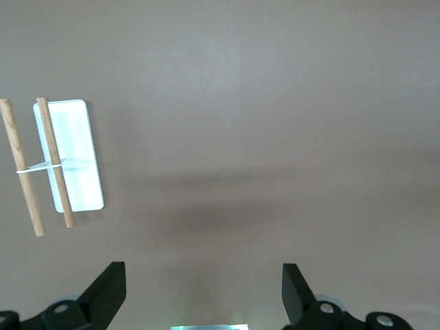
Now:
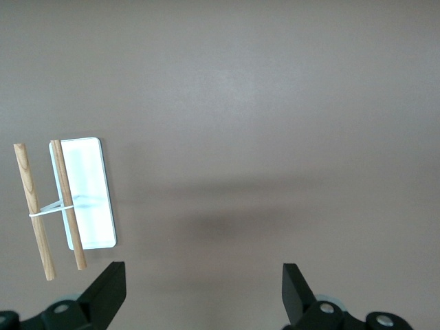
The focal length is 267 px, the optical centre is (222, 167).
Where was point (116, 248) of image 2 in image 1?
[104, 210]
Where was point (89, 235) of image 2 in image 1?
[77, 198]
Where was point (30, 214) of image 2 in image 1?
[18, 171]
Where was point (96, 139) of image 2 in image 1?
[83, 101]
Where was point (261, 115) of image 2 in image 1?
[246, 81]
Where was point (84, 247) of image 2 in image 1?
[73, 209]
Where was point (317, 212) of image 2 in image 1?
[297, 177]
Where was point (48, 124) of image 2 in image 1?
[32, 85]
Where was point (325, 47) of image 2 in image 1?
[309, 15]
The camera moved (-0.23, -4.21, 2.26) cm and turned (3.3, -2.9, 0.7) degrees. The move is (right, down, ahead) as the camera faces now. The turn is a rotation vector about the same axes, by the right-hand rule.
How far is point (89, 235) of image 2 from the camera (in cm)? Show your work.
In image 1: (77, 198)
Lens distortion: small
Without the rotation = (77, 198) rotated by (-3.3, 2.9, -0.7) degrees = (93, 214)
Shift in y = 214 - 235 = -21 px
Pixels from centre = 214 - 167 = 47 px
Depth = (focal length * move down - pixels from centre * move ahead) / shift = (267 * (-4.21) - 47 * 2.26) / (-21) = (-1124.07 - 106.22) / (-21) = -1230.29 / (-21) = 58.6 cm
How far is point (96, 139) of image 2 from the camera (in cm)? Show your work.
In image 1: (83, 101)
Lens distortion: small
Without the rotation = (83, 101) rotated by (-3.3, 2.9, -0.7) degrees = (101, 120)
Shift in y = 120 - 139 = -19 px
Pixels from centre = 120 - 167 = -47 px
Depth = (focal length * move down - pixels from centre * move ahead) / shift = (267 * (-4.21) - (-47) * 2.26) / (-19) = (-1124.07 - (-106.22)) / (-19) = -1017.85 / (-19) = 53.6 cm
